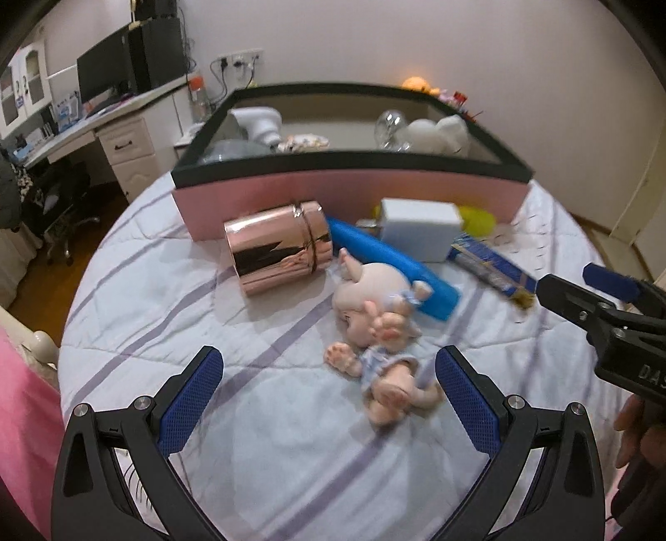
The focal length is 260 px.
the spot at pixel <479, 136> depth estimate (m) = 0.21
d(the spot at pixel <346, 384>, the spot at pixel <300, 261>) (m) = 0.07
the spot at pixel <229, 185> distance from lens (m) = 0.14
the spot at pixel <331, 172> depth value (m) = 0.14
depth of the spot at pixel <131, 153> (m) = 0.77
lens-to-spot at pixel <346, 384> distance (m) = 0.11
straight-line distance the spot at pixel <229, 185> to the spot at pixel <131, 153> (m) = 1.10
